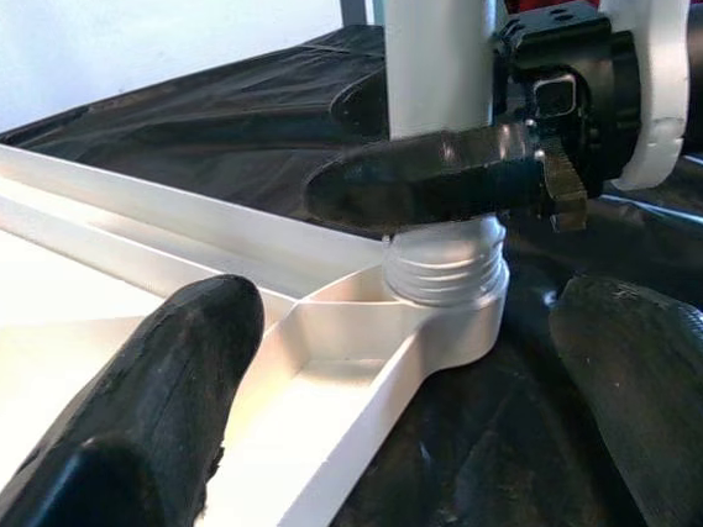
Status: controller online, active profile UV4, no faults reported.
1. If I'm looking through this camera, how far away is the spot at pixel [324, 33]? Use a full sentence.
The camera sees the spot at pixel [324, 33] at a depth of 85.8 centimeters.
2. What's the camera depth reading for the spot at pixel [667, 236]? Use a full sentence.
From where the picture was taken, the spot at pixel [667, 236] is about 26.6 centimeters away.
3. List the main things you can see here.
white leg, white ribbed plastic panel, black gripper fingers, black sheeting
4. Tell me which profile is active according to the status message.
The active profile is UV4.
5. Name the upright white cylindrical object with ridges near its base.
a leg
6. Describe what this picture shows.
A black robotic gripper is beside a white leg standing in the corner of a white ribbed plastic panel, with black sheeting around it and two dark gripper fingers in the foreground.
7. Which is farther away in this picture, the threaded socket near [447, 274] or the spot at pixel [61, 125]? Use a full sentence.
In this photo, of the threaded socket near [447, 274] and the spot at pixel [61, 125], the more distant one is the spot at pixel [61, 125].
